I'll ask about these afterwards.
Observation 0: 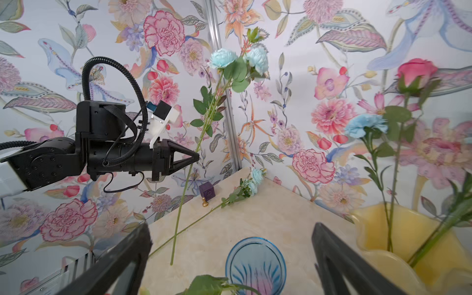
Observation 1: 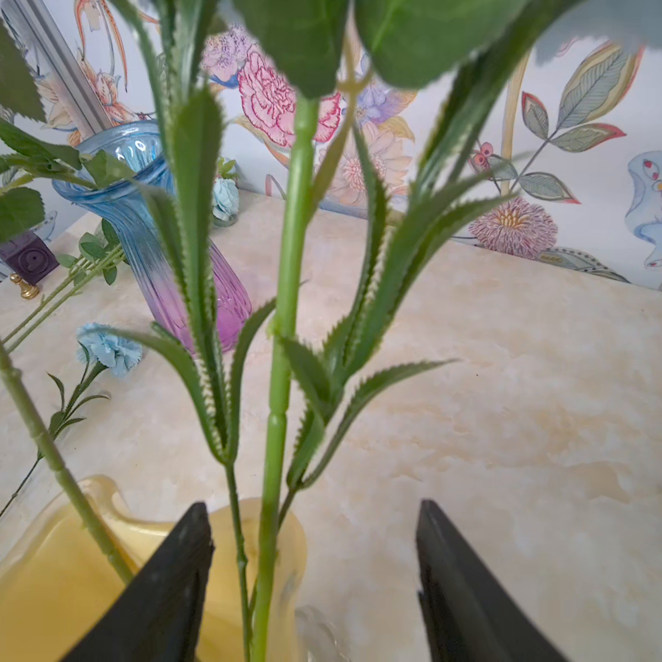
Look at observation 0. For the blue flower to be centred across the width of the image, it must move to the left.
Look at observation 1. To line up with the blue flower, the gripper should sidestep left.
